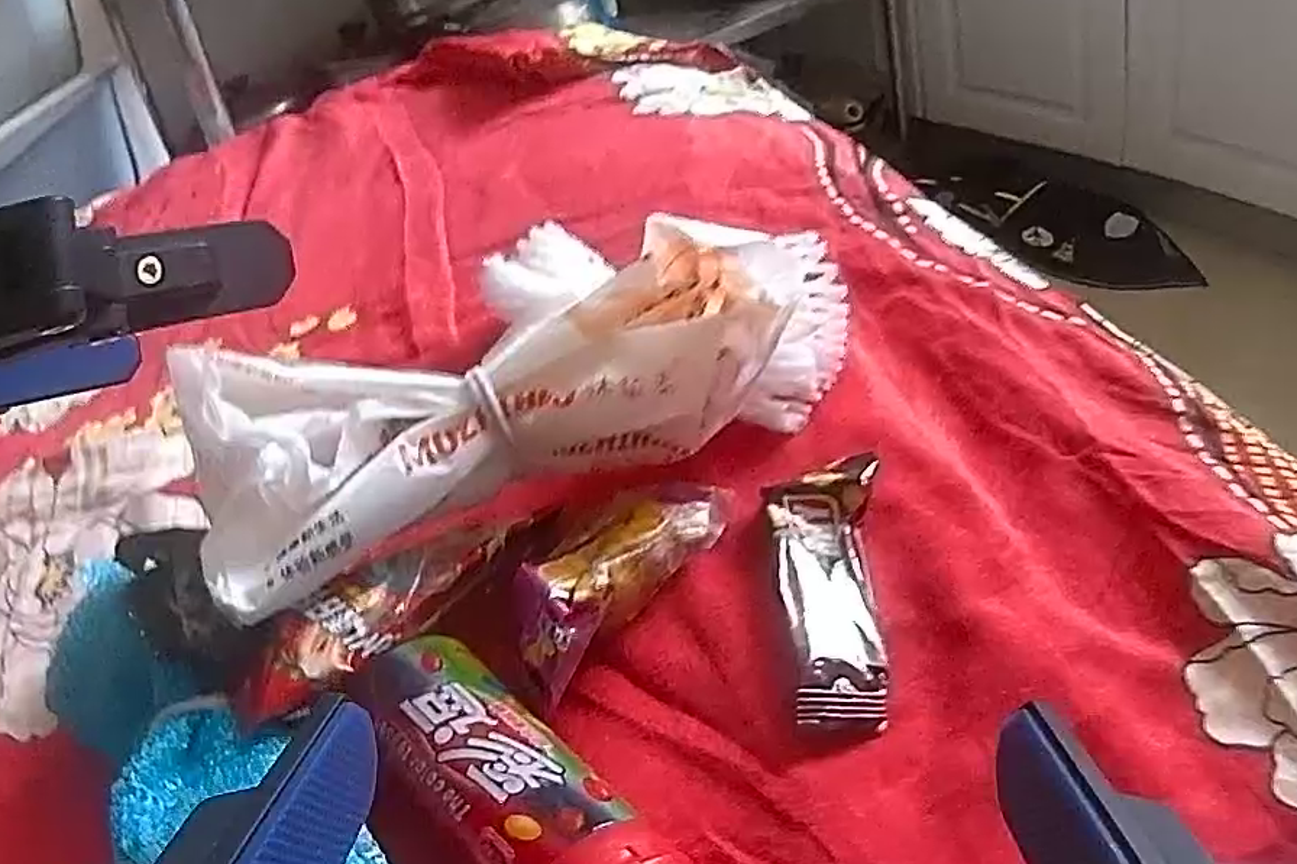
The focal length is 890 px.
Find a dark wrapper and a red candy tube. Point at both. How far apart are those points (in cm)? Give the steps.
Dark wrapper: at (828, 607), depth ≈ 20.9 cm
Red candy tube: at (536, 816), depth ≈ 16.2 cm
Gap in the image plane ≈ 7.2 cm
Depth gap = 20.9 − 16.2 = 4.7 cm
Straight-line distance = √(gap in the image plane² + depth gap²) = √(7.2² + 4.7²) = 8.6 cm
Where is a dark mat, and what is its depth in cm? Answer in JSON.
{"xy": [1071, 223], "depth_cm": 137.0}
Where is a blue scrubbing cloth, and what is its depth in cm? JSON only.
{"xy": [168, 772], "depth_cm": 17.7}
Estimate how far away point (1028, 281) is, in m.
0.328
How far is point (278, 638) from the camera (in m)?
0.195
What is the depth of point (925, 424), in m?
0.268
